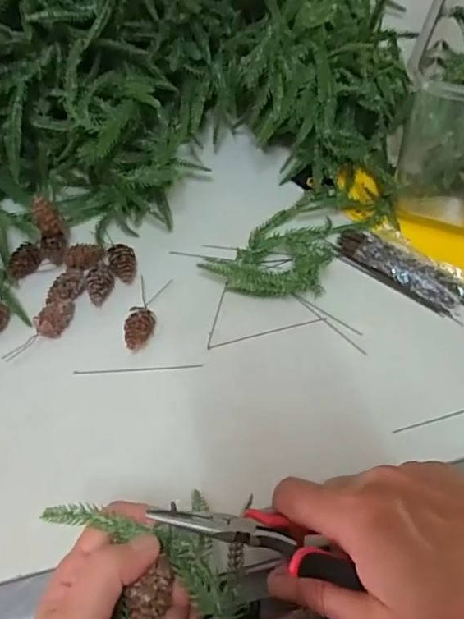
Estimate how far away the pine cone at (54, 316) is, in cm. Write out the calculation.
Edges: (69, 299), (40, 335)
True size ≈ 3.8 cm
Size in the image = √((69 - 40)² + (335 - 299)²) = 46 px
Focal length ≈ 530 px
Distance = focal length · true size / size in the image = 530 · 3.8 / 46 = 43.8 cm
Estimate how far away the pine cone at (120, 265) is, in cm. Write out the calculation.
Edges: (122, 243), (122, 282)
True size ≈ 3.3 cm
Size in the image = 282 - 243 = 39 px
Distance = focal length · true size / size in the image = 530 · 3.3 / 39 = 44.8 cm
